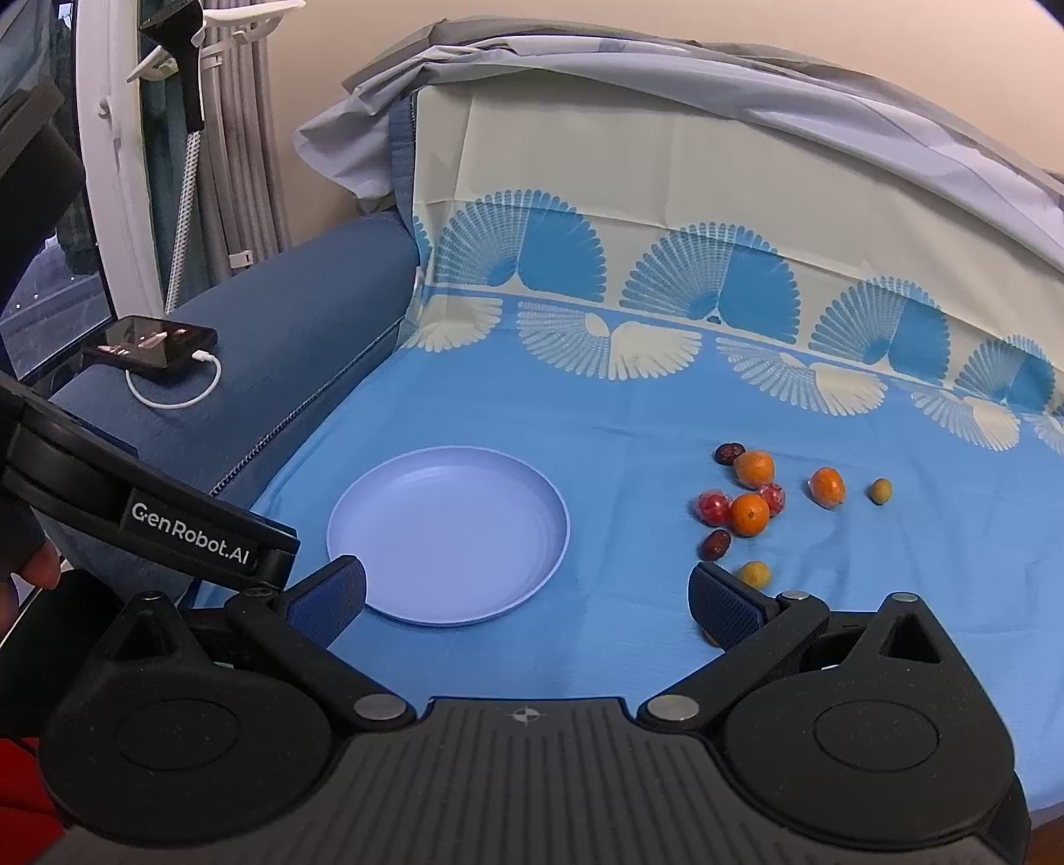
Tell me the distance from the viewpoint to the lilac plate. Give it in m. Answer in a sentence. Its depth is about 0.410 metres.
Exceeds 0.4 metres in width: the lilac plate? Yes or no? no
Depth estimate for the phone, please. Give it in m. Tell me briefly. Looks like 0.344 metres.
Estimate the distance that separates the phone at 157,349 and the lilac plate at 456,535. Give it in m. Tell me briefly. Around 0.319 metres, point to point.
